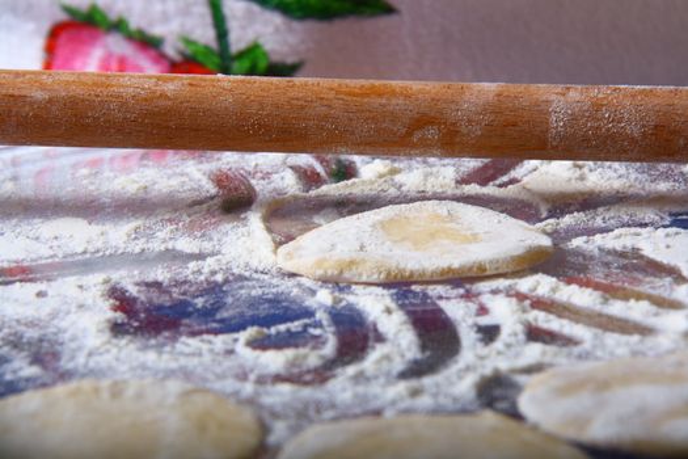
How long is the small dough round @ x=416, y=245?
90 mm

